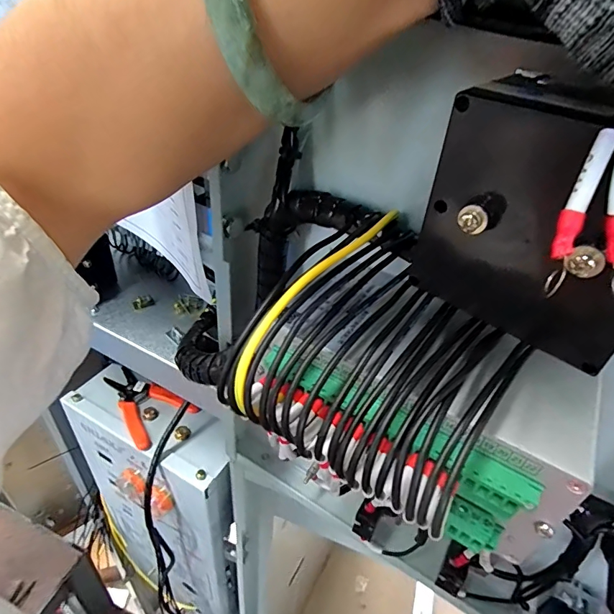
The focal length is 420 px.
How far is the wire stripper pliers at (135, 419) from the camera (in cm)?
62.0
